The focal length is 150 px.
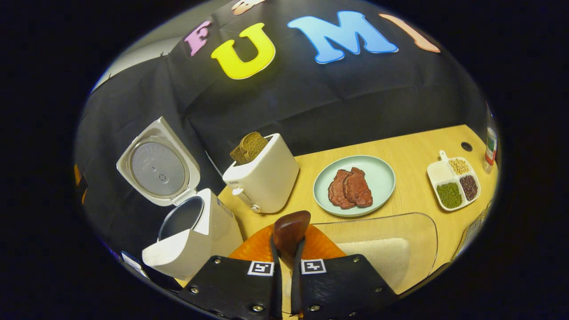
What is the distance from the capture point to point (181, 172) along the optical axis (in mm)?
264

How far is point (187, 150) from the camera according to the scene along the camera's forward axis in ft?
0.836

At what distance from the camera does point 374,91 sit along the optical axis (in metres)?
0.344

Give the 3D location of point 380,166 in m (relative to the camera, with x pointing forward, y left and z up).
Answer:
(0.293, -0.229, -0.009)

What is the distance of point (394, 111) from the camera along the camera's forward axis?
34.8 centimetres

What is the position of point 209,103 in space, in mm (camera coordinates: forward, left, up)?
(575, 375, 331)

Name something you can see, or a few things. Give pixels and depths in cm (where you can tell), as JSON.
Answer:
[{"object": "cooker", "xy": [191, 240]}, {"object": "spoon", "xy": [289, 230], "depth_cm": 9.0}, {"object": "toaster", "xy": [264, 177], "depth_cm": 32.0}, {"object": "bottle", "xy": [490, 148]}, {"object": "green plate", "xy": [382, 177], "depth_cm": 27.1}]

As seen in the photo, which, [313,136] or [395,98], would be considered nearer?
[395,98]

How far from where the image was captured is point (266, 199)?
0.325 m

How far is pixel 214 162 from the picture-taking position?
0.772 meters

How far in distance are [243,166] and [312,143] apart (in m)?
0.322

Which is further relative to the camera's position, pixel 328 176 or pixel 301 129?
pixel 301 129

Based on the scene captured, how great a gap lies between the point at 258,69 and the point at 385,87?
0.458m

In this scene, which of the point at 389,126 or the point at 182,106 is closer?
the point at 389,126

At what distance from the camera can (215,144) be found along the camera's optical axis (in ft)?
2.286

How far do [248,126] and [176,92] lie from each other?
0.586 metres

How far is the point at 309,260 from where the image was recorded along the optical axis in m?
0.066

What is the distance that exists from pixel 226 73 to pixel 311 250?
68.6cm
